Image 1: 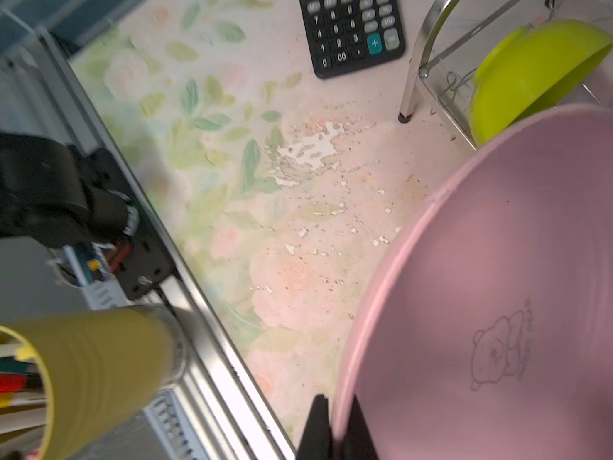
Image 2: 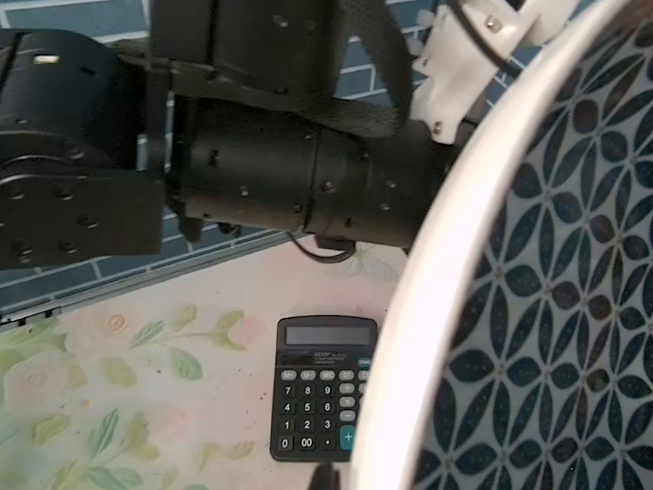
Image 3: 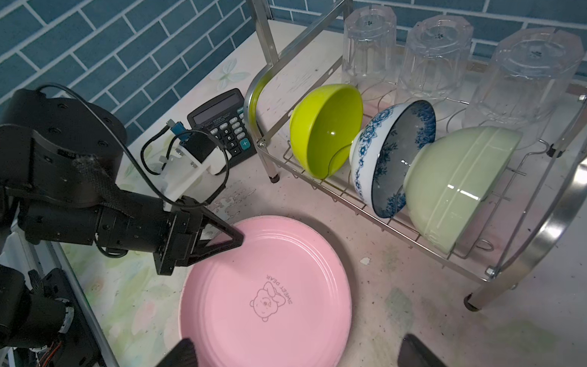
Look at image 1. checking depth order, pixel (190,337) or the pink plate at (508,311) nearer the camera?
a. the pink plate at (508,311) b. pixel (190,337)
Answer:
a
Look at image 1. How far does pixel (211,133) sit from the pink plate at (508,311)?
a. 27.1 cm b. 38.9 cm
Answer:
b
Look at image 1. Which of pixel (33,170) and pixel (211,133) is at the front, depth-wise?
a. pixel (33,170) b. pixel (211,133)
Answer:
a
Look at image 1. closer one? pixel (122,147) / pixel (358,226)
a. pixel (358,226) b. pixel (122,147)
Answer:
a
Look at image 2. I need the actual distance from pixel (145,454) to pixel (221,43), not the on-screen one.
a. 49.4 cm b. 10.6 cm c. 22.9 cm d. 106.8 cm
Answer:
a
